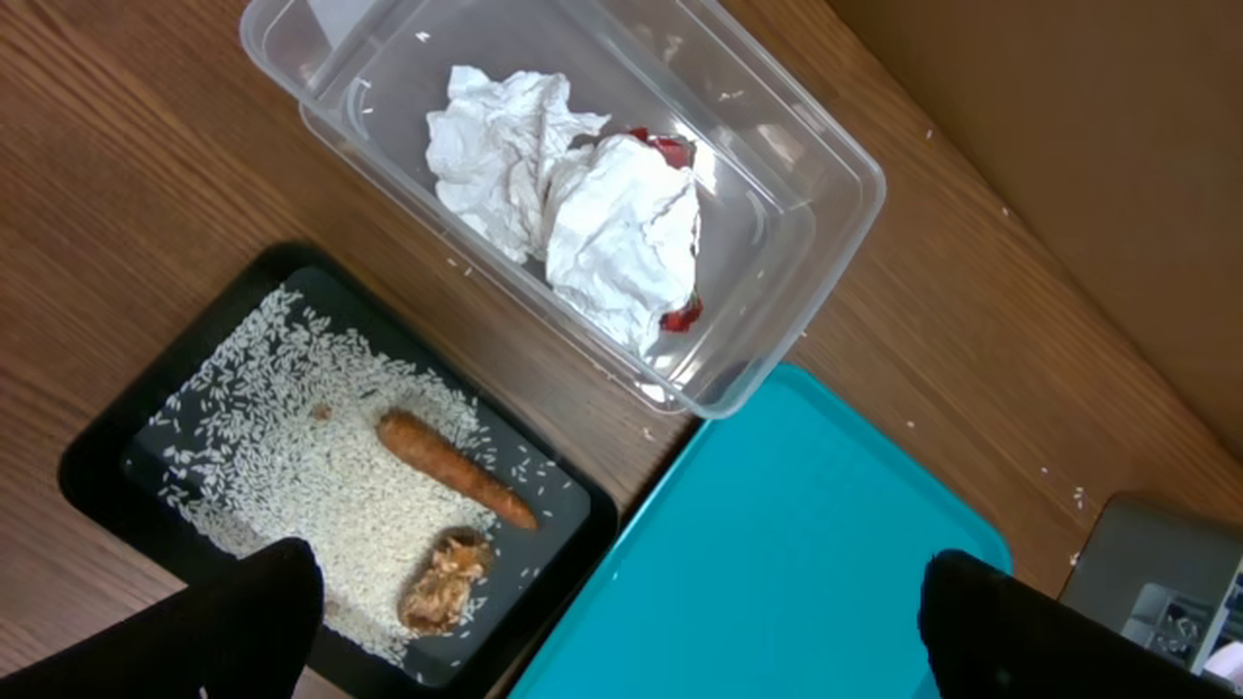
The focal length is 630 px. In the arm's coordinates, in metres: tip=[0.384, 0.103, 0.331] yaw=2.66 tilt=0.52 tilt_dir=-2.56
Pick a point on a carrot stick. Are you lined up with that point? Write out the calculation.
Carrot stick: pixel (412, 439)
Going straight down, the gripper lands at: (484, 398)
Error right in the picture ≈ -0.043 m
Error up in the picture ≈ -0.023 m
Picture right, in the arm's axes = (cos(yaw), sin(yaw)) = (cos(2.66), sin(2.66)) = (-0.886, 0.463)
Picture up, in the arm's axes = (-sin(yaw), cos(yaw)) = (-0.463, -0.886)
Move = error right * picture right + error up * picture up = -0.043 * (-0.886, 0.463) + (-0.023) * (-0.463, -0.886) = (0.049, 0.000) m
Target = tip + move = (0.384, 0.103) + (0.049, 0.000) = (0.433, 0.103) m
Length of the move = sqrt(0.049^2 + 0.000^2) = 0.049 m
Lined up (within 0.02 m)? 0.049 >= 0.02, so no
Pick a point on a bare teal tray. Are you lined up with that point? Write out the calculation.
Bare teal tray: pixel (748, 600)
Going straight down, the gripper lands at: (484, 398)
Error right in the picture ≈ 0.193 m
Error up in the picture ≈ -0.152 m
Picture right, in the arm's axes = (cos(yaw), sin(yaw)) = (cos(2.66), sin(2.66)) = (-0.886, 0.463)
Picture up, in the arm's axes = (-sin(yaw), cos(yaw)) = (-0.463, -0.886)
Move = error right * picture right + error up * picture up = 0.193 * (-0.886, 0.463) + (-0.152) * (-0.463, -0.886) = (-0.101, 0.224) m
Target = tip + move = (0.384, 0.103) + (-0.101, 0.224) = (0.283, 0.327) m
Length of the move = sqrt((-0.101)^2 + 0.224^2) = 0.246 m
Lined up (within 0.02 m)? 0.246 >= 0.02, so no
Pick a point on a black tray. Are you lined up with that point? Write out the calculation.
Black tray: pixel (109, 465)
Going straight down, the gripper lands at: (484, 398)
Error right in the picture ≈ -0.213 m
Error up in the picture ≈ -0.037 m
Picture right, in the arm's axes = (cos(yaw), sin(yaw)) = (cos(2.66), sin(2.66)) = (-0.886, 0.463)
Picture up, in the arm's axes = (-sin(yaw), cos(yaw)) = (-0.463, -0.886)
Move = error right * picture right + error up * picture up = -0.213 * (-0.886, 0.463) + (-0.037) * (-0.463, -0.886) = (0.206, -0.066) m
Target = tip + move = (0.384, 0.103) + (0.206, -0.066) = (0.590, 0.037) m
Length of the move = sqrt(0.206^2 + (-0.066)^2) = 0.216 m
Lined up (within 0.02 m)? 0.216 >= 0.02, so no
